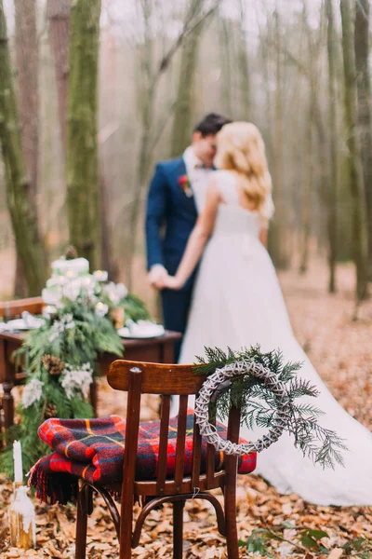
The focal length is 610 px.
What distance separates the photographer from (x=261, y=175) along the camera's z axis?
13.0ft

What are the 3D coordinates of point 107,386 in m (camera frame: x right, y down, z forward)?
(-0.74, 1.00, 5.71)

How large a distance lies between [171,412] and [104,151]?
1150 cm

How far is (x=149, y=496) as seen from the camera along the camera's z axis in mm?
2250

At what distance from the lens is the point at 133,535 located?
220 cm

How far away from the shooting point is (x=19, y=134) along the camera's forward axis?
4.87m

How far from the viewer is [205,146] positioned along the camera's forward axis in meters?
4.44

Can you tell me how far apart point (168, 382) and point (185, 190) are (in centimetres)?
263

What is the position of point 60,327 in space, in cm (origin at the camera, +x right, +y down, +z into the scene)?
(-72, 28, 352)

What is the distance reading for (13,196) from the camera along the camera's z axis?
498 centimetres

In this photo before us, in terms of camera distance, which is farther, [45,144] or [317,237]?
[317,237]

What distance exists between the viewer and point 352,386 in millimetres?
5215

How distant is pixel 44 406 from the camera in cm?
341

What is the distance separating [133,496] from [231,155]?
2.44 meters

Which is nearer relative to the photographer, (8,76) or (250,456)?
(250,456)

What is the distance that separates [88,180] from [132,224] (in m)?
3.45

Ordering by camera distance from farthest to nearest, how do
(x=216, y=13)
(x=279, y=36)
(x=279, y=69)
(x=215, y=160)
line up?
(x=279, y=69) → (x=279, y=36) → (x=216, y=13) → (x=215, y=160)

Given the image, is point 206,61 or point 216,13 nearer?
point 216,13

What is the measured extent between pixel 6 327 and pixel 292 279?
1176 centimetres

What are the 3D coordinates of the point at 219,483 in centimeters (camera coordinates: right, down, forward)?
(13, 78, 234)

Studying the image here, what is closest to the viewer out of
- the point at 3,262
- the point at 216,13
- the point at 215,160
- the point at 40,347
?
the point at 40,347

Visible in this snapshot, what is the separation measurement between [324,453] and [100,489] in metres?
0.85

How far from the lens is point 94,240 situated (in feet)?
15.7
